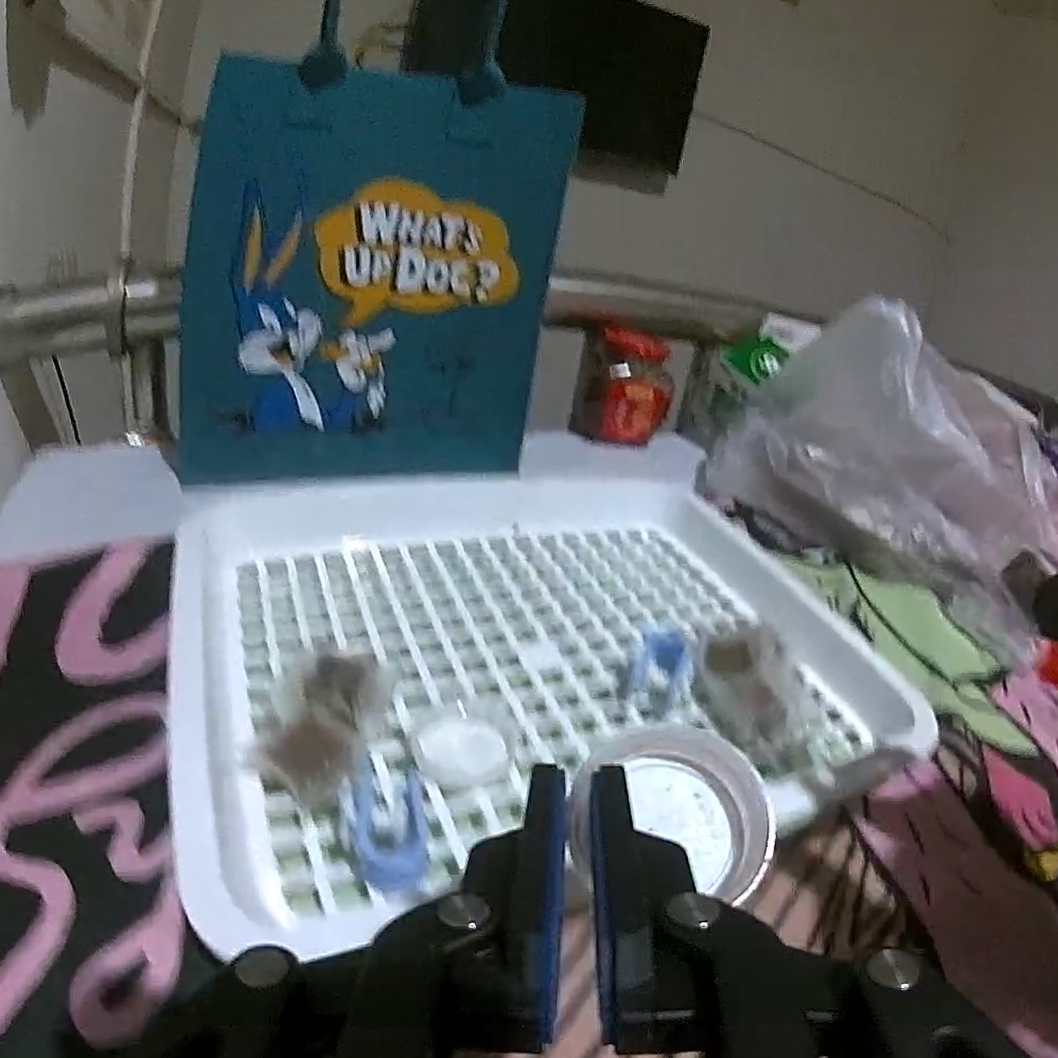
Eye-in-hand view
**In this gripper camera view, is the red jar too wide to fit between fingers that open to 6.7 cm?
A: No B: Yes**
B: Yes

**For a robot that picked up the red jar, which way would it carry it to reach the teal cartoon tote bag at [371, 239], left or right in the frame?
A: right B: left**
B: left

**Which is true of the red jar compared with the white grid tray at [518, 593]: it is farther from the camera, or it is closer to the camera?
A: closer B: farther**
B: farther

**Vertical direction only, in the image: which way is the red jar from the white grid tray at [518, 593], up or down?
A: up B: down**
A: up

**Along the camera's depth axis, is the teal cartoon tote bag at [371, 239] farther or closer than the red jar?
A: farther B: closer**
B: closer

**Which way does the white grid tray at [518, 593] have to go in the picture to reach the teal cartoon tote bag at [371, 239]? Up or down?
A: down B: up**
B: up

